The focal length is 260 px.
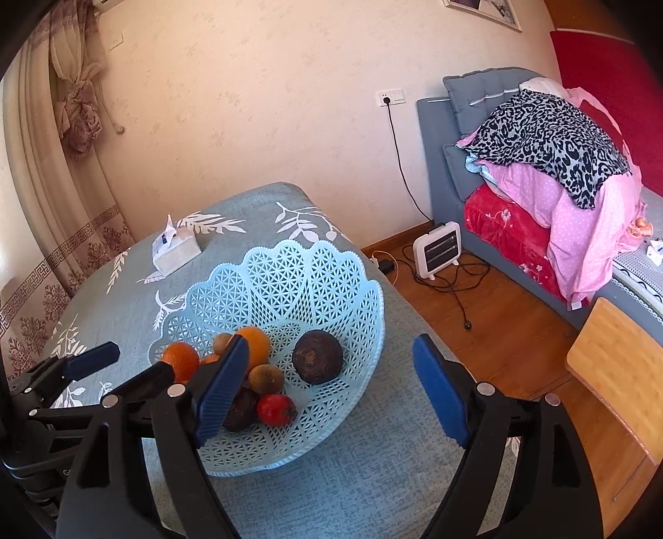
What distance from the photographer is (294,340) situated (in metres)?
0.22

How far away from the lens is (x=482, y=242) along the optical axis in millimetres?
1180

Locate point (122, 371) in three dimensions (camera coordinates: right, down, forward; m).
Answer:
(-0.279, 0.134, 0.242)

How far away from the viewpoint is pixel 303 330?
0.753 feet

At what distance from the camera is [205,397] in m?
0.07

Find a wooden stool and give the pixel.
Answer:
(618, 373)

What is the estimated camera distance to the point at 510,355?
80.7 cm

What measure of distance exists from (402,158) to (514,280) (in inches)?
35.94

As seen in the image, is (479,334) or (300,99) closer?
(479,334)

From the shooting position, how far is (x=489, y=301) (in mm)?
1054

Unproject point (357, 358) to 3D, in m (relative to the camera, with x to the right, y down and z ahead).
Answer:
(0.020, 0.059, 0.166)

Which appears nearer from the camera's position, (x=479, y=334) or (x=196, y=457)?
(x=196, y=457)

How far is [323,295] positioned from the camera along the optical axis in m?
0.23

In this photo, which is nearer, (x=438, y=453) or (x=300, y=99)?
(x=438, y=453)

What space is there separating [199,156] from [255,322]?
109.0cm

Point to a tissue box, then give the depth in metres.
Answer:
(174,249), 0.405 metres

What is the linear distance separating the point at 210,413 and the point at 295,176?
4.104 feet

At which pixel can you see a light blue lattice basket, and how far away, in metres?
[282,282], 0.258 metres

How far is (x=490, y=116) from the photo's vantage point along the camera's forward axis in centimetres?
98.9

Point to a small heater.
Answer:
[437,251]

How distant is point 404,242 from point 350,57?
45.84 inches

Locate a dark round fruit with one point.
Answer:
[317,357]
